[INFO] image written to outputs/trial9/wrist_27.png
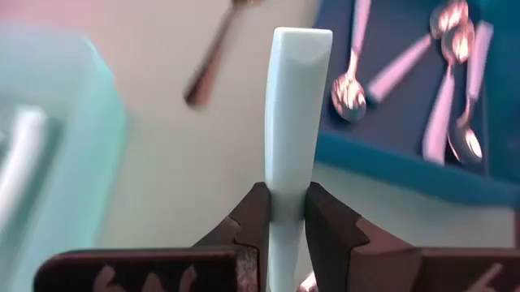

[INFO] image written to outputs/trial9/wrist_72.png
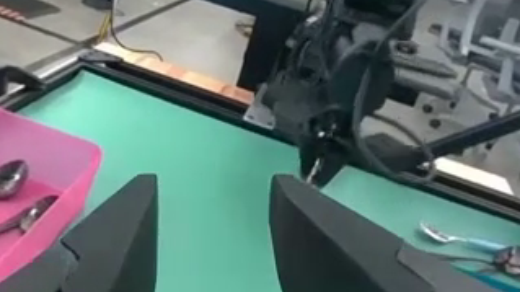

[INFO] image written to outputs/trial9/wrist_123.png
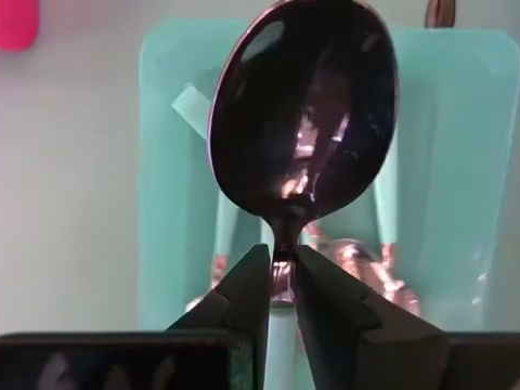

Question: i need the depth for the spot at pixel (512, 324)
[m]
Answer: 0.257 metres

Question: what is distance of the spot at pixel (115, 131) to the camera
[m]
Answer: 0.254 metres

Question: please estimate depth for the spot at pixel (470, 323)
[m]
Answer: 0.259 metres

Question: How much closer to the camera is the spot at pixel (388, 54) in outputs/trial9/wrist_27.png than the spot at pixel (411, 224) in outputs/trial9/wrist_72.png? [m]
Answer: 0.502 metres

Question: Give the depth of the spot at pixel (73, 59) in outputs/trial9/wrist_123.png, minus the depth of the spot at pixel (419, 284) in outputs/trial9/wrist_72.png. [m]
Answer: 0.180 metres

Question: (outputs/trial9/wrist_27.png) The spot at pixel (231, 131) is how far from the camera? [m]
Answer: 0.209 metres

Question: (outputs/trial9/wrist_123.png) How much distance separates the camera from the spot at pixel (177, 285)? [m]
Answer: 0.267 metres

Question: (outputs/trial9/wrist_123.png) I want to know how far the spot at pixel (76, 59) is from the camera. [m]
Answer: 0.248 metres

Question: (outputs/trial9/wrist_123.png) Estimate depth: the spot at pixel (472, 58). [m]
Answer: 0.235 metres

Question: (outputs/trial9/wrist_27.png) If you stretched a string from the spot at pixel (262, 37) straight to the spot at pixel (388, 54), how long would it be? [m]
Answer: 0.122 metres

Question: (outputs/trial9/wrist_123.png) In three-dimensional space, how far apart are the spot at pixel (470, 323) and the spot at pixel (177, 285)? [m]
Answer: 0.219 metres

